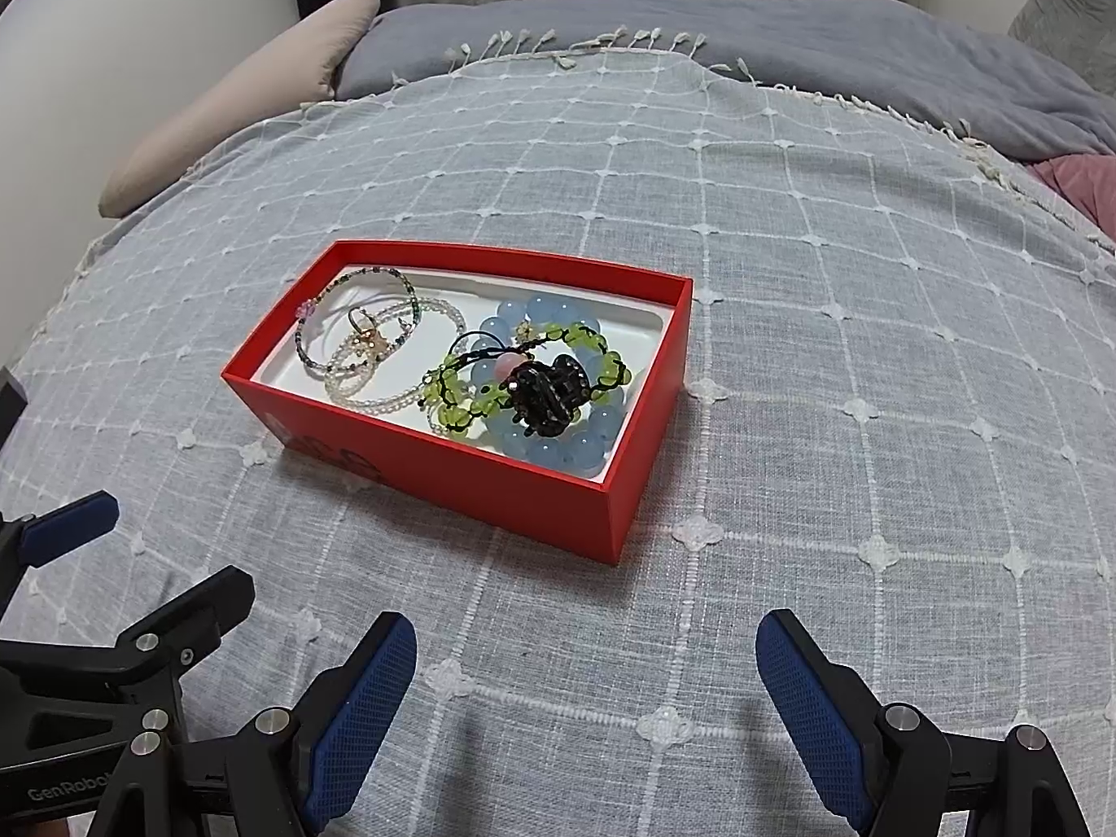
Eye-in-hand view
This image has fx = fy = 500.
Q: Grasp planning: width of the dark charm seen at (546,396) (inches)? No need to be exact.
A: About 1 inch.
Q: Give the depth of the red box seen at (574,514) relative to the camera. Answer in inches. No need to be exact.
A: About 6 inches.
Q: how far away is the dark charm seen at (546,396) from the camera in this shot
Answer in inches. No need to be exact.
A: About 6 inches.
